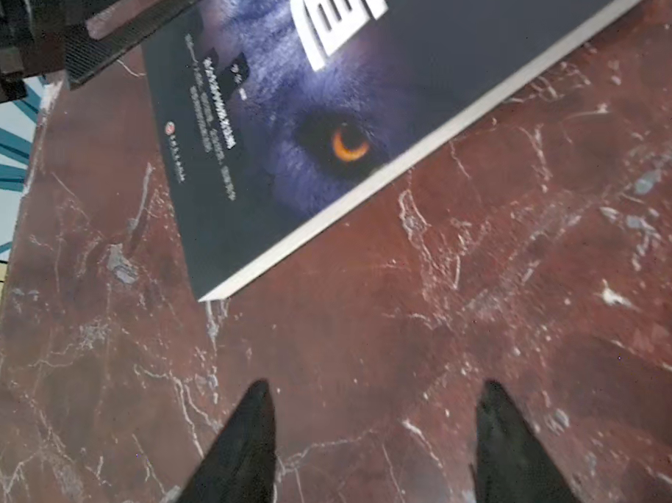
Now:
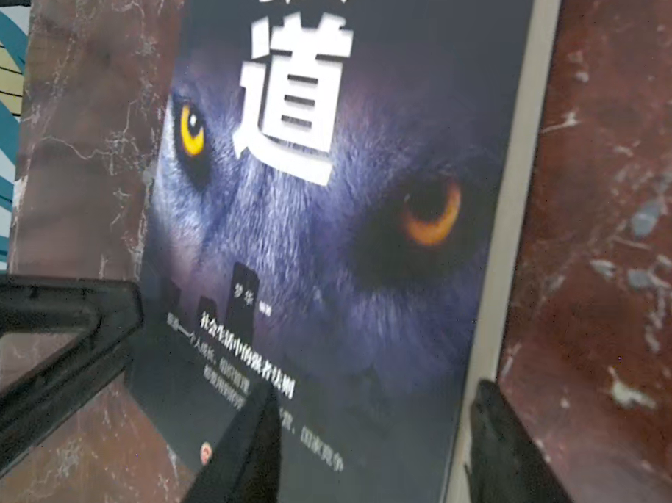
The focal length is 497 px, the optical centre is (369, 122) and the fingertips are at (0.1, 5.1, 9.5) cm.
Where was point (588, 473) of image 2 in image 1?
[575, 346]
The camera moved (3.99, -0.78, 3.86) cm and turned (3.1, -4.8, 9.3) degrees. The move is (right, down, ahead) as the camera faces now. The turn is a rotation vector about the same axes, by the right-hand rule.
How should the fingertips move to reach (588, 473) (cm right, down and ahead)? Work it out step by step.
Same point in image 1: (575, 346)
Lens distortion: small
With the camera's turn undone = (575, 346) rotated by (-3.1, 4.8, -9.3) degrees = (670, 347)
Shift in y = 347 - 473 = -126 px
Pixels from centre = 347 - 122 = 225 px
Depth = (focal length * move down - pixels from centre * move ahead) / shift = (497 * (-0.78) - 225 * 3.86) / (-126) = (-387.66 - 868.5) / (-126) = -1256.16 / (-126) = 10.0 cm
Right of the camera ~ 4.4 cm
Down from the camera ~ 6.6 cm
From the fingertips = (right, down, depth) - fingertips = (4.4, 6.6, 10.0) - (0.1, 5.1, 9.5) = (4.3, 1.5, 0.5) cm
Between the fingers? maybe
